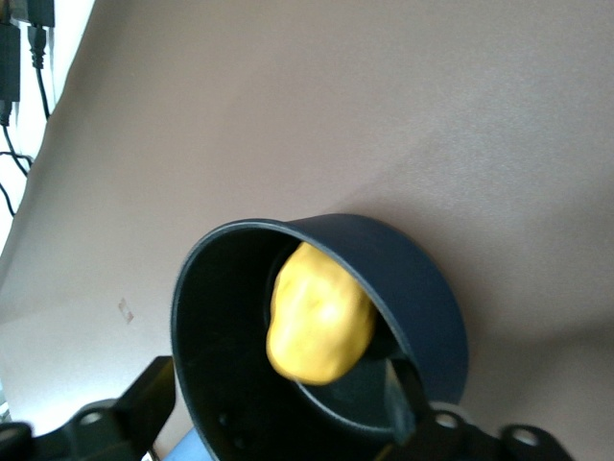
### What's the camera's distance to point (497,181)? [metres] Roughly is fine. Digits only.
0.19

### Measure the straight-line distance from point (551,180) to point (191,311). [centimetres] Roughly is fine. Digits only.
22

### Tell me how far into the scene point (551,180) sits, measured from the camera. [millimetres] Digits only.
179

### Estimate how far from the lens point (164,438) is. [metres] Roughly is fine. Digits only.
0.43

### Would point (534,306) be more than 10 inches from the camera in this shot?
no

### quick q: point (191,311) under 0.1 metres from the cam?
no

